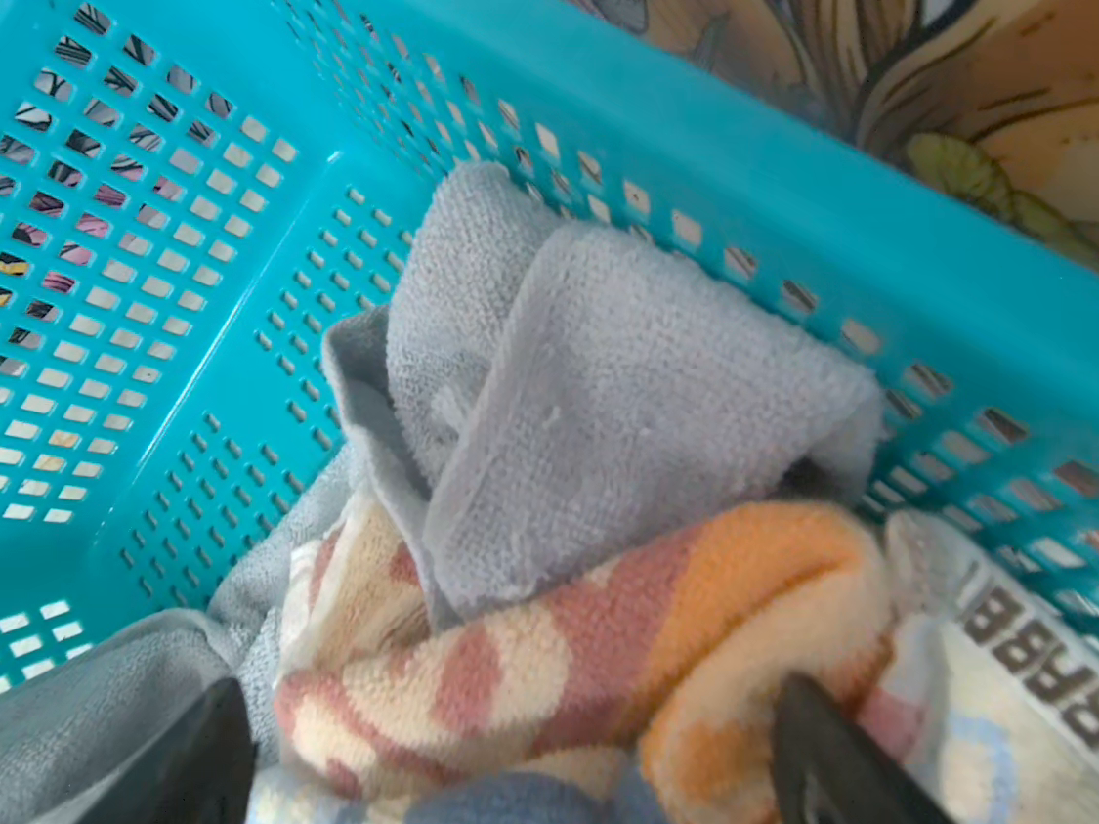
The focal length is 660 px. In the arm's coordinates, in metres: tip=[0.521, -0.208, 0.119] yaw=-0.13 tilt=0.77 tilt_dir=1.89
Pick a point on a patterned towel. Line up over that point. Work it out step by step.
Patterned towel: pixel (567, 631)
Where the gripper would land: (528, 693)
Error right in the image ≈ 0.007 m
Error up in the image ≈ 0.009 m
Image right, in the arm's axes = (cos(yaw), sin(yaw)) = (cos(-0.13), sin(-0.13)) = (0.992, -0.130)
Image up, in the arm's axes = (-sin(yaw), cos(yaw)) = (0.130, 0.992)
Move = error right × image right + error up × image up = 0.007 × (0.992, -0.130) + 0.009 × (0.130, 0.992) = (0.008, 0.008) m
New position = tip + move = (0.521, -0.208) + (0.008, 0.008) = (0.529, -0.200) m
Length of the move = √(0.008² + 0.008²) = 0.011 m
Lined up to begin with (within 0.02 m)? 0.011 < 0.02, so yes
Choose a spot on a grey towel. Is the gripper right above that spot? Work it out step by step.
Grey towel: pixel (606, 407)
Where the gripper would land: (528, 693)
Error right in the image ≈ 0.014 m
Error up in the image ≈ 0.041 m
Image right, in the arm's axes = (cos(yaw), sin(yaw)) = (cos(-0.13), sin(-0.13)) = (0.992, -0.130)
Image up, in the arm's axes = (-sin(yaw), cos(yaw)) = (0.130, 0.992)
Move = error right × image right + error up × image up = 0.014 × (0.992, -0.130) + 0.041 × (0.130, 0.992) = (0.019, 0.039) m
New position = tip + move = (0.521, -0.208) + (0.019, 0.039) = (0.540, -0.169) m
Length of the move = √(0.019² + 0.039²) = 0.043 m
Lined up (within 0.02 m)? 0.043 ≥ 0.02, so no
